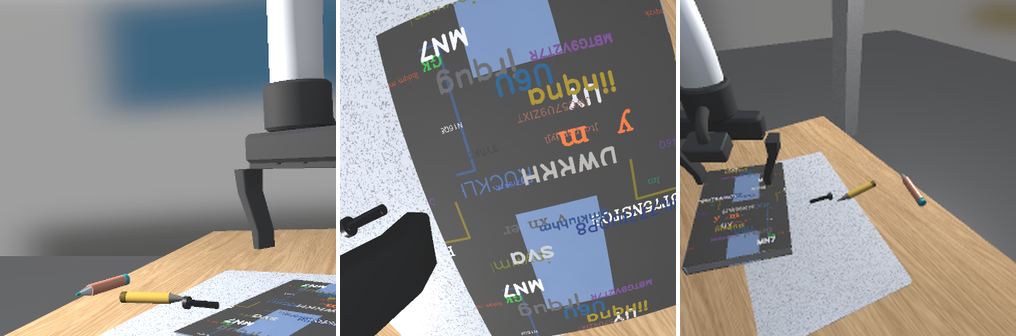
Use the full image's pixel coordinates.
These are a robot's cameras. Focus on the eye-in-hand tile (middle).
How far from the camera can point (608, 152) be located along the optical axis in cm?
14.4

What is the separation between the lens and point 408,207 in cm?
19.0

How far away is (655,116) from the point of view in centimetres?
13.5

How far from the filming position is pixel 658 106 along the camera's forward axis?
0.439ft

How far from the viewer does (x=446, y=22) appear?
135mm

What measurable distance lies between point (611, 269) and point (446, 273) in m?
0.12

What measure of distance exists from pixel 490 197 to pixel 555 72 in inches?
2.93

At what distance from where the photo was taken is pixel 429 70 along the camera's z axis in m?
0.14

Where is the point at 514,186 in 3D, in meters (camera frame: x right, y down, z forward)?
(0.003, 0.010, 0.156)

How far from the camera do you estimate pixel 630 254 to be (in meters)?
0.16

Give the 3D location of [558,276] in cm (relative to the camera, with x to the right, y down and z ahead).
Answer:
(3.0, 6.8, 17.0)

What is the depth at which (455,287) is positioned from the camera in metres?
0.21

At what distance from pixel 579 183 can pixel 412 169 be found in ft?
0.34
